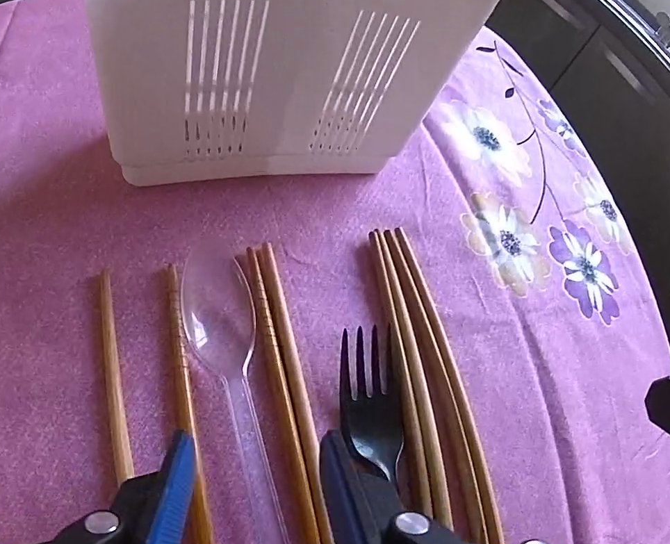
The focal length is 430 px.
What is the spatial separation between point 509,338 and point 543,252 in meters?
0.07

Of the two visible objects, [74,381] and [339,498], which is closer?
[339,498]

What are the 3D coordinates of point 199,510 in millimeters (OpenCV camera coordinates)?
(-45, 81, 124)

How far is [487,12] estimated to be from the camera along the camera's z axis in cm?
13.0

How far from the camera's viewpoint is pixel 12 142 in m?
0.17

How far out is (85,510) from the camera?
0.11 meters

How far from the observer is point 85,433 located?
125 mm

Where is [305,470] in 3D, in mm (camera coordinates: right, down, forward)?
(-9, 71, 142)

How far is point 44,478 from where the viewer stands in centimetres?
11.2

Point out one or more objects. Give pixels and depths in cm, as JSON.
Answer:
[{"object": "utensil holder", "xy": [296, 30], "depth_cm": 12.5}, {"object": "chopsticks", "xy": [415, 373], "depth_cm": 17.2}, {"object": "spoon", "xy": [223, 328], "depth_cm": 16.0}, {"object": "fork", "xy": [369, 412], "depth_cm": 16.0}]

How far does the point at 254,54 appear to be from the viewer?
12.9cm

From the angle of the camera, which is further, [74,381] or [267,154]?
[267,154]

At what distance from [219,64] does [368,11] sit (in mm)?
53

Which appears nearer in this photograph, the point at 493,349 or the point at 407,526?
the point at 407,526

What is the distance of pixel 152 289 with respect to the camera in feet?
0.52

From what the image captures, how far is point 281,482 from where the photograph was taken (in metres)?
0.14

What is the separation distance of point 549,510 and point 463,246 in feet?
0.46

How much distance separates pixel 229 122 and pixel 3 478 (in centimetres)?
16.1
